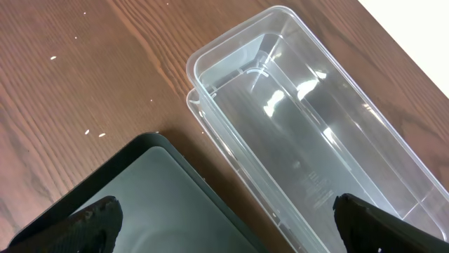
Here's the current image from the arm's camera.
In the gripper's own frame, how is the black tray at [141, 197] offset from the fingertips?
left 10.1 centimetres / down 12.3 centimetres / forward 13.6 centimetres
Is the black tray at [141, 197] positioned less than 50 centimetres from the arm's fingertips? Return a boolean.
true
